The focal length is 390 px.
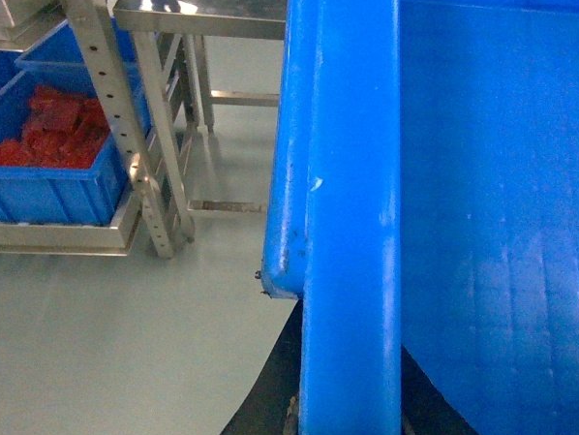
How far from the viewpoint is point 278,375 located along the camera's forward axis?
0.07m

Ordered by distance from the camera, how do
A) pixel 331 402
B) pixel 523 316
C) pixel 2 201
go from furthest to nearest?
pixel 2 201 > pixel 523 316 > pixel 331 402

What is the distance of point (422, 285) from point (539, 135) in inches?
4.83

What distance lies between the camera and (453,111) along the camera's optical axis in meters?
0.25

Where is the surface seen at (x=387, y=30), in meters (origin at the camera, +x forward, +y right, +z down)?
(0.074, 0.019, -0.035)

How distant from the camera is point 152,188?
100.2 centimetres

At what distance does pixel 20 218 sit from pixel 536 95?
3.361 feet

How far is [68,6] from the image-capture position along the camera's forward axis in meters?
0.65

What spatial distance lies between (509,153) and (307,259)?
220mm

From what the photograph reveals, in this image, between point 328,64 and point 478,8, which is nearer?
point 328,64

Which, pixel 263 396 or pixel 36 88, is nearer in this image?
pixel 263 396

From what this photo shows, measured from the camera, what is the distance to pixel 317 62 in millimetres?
74

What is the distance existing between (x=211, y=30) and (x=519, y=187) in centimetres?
66.3

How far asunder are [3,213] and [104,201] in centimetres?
22.8

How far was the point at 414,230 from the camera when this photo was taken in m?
0.23

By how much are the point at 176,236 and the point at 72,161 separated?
0.42 m

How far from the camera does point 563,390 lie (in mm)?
207

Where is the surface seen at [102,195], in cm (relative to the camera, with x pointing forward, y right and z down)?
(89.3, -42.4, -5.0)

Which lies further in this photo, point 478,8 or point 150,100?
point 150,100

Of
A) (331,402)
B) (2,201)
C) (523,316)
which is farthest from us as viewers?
(2,201)

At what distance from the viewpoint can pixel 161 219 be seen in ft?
3.59

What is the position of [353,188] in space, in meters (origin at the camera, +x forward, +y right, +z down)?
(0.067, 0.011, -0.005)

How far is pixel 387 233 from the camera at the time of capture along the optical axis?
6.5cm
